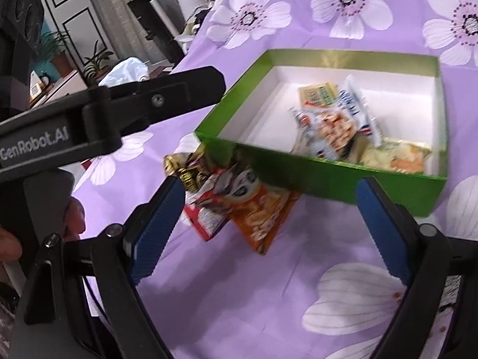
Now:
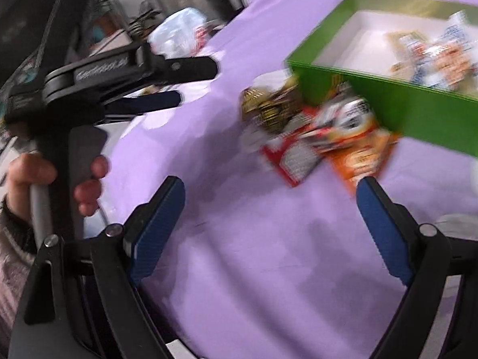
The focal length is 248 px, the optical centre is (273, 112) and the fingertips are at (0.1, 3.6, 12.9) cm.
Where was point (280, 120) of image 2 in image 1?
[195, 182]
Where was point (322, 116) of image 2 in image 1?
[222, 184]
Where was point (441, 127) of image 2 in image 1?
[333, 187]
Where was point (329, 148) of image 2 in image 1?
[227, 211]
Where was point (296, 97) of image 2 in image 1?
[205, 163]
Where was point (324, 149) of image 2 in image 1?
[223, 212]
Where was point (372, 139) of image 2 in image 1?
[263, 202]
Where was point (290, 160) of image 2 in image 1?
[204, 217]
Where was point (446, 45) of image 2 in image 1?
[332, 113]
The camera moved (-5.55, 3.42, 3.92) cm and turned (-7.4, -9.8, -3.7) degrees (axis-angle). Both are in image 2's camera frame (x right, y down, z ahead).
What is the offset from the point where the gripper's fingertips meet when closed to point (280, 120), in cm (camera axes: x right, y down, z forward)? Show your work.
Match in image 1: (195, 182)
Lens distortion: too large to triangulate
Depth ≈ 26.8 cm
Right of the camera = (x - centre x) · depth / focal length = (280 - 273) · 26.8 / 248 = 0.8 cm
Down from the camera = (y - centre y) · depth / focal length = (120 - 112) · 26.8 / 248 = 0.9 cm
Offset = (right, down, depth) - fingertips = (0.8, 0.9, 26.8) - (0.1, 3.6, 12.9) = (0.7, -2.7, 13.9) cm
Is that point where the fingertips would close? no
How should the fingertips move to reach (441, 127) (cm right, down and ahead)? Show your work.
Match in image 1: (333, 187)
Lens distortion: too large to triangulate
Depth ≈ 18.1 cm
Right of the camera ≈ 14.8 cm
Down from the camera ≈ 1.3 cm
Offset = (right, down, depth) - fingertips = (14.8, 1.3, 18.1) - (0.1, 3.6, 12.9) = (14.7, -2.3, 5.2) cm
Is that point where the fingertips would close? no
